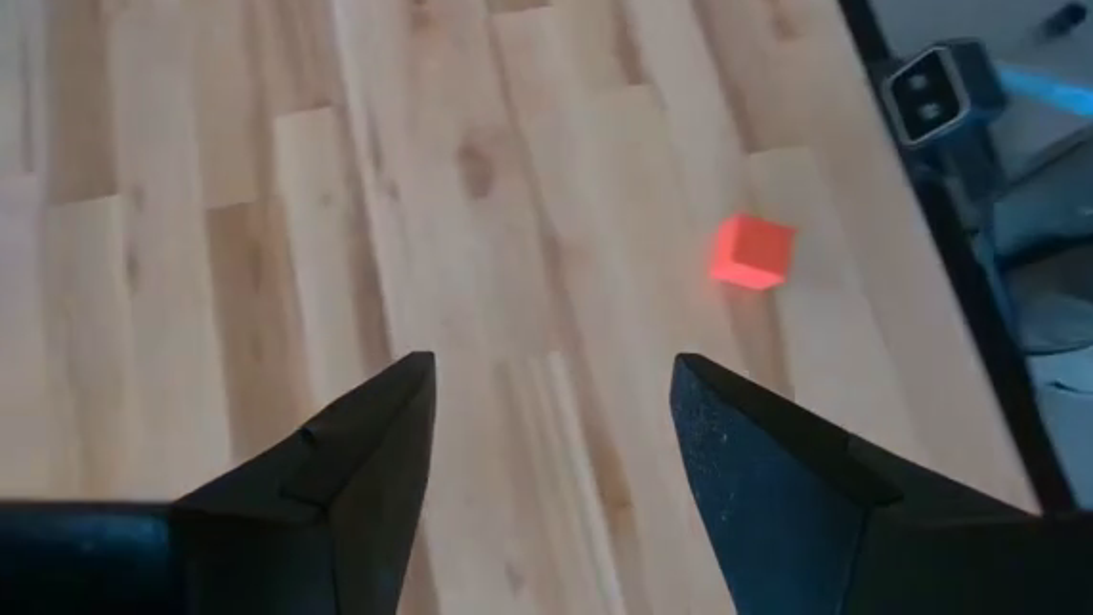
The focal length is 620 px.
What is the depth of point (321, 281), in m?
0.329
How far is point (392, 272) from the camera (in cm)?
33.3
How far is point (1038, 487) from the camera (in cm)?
32.4
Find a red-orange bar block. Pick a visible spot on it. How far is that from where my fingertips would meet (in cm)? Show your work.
Where the fingertips would meet: at (566, 385), depth: about 11.0 cm
Red-orange bar block: at (753, 249), depth: about 31.4 cm
Forward = object depth - fingertip depth = 31.4 - 11.0 = 20.4 cm
Right of the fingertips: about 11.4 cm
Down from the fingertips: about -3.3 cm
Total distance = sqrt(forward^2 + right^2 + down^2) = sqrt(20.4^2 + 11.4^2 + (-3.3)^2) = 23.6 cm
